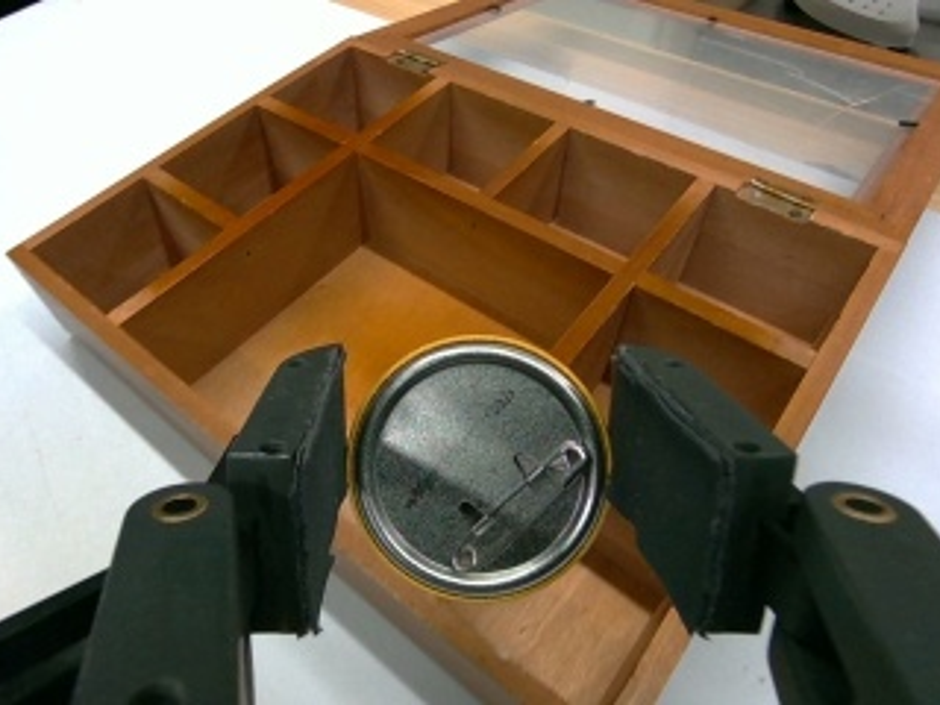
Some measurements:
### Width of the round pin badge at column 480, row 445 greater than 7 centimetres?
no

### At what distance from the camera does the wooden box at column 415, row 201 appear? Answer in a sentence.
From the lens, the wooden box at column 415, row 201 is about 25.7 centimetres away.

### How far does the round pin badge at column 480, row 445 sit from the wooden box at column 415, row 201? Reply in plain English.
Straight-line distance, the wooden box at column 415, row 201 to the round pin badge at column 480, row 445: 18.1 centimetres.

